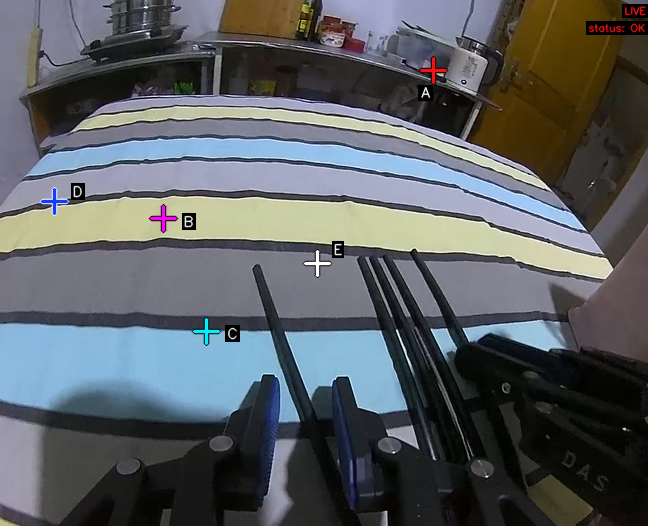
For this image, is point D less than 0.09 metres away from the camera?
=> No.
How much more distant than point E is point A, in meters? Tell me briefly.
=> Just about 0.887 metres.
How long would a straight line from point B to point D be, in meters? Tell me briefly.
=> They're about 0.109 metres apart.
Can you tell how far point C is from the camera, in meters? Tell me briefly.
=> Approximately 0.131 metres.
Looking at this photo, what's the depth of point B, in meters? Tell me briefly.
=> Estimated at 0.175 metres.
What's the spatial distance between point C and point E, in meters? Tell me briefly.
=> ~0.073 metres
